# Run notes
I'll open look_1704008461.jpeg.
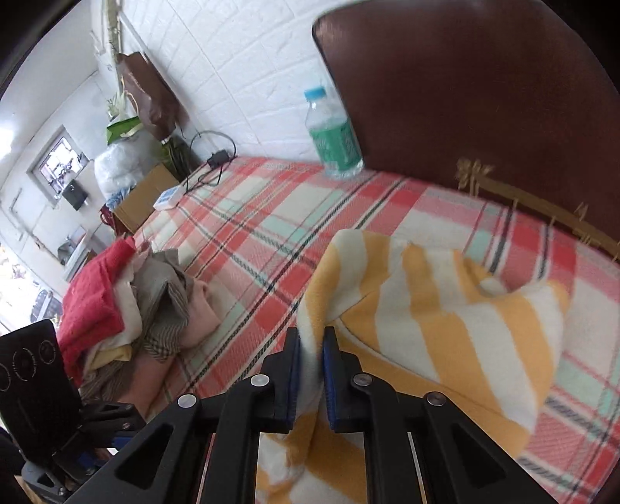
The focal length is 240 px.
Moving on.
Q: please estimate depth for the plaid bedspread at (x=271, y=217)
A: 0.372 m
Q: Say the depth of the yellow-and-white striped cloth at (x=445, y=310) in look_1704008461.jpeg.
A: 0.150 m
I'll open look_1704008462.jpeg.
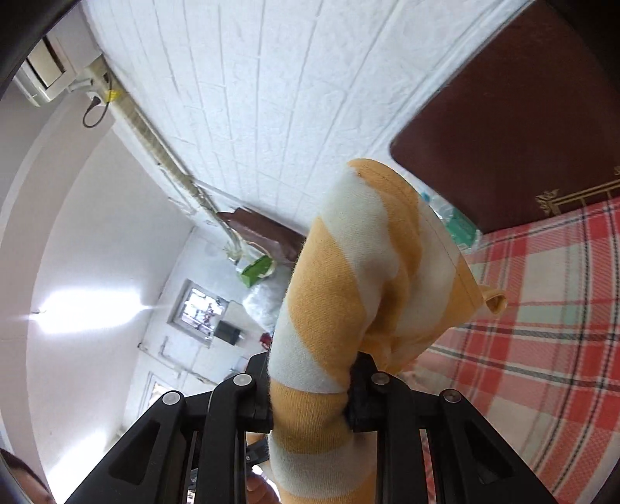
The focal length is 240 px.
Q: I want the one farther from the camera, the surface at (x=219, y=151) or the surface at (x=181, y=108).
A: the surface at (x=219, y=151)
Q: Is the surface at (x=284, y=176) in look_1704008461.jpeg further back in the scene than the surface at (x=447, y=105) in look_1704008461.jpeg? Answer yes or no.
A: yes
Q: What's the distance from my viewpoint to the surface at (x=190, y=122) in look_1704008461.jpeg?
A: 0.700 m
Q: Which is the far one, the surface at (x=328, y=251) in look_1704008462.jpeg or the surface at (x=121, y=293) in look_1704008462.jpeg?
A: the surface at (x=121, y=293) in look_1704008462.jpeg
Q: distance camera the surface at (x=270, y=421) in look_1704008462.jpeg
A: 0.066 m
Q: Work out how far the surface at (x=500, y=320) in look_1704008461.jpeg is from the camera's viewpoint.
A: 0.135 m
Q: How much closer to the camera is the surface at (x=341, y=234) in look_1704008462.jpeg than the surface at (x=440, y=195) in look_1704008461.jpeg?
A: 0.182 m
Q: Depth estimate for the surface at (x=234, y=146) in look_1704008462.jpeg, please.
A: 0.565 m
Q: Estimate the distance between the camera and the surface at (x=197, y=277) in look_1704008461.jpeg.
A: 0.365 m
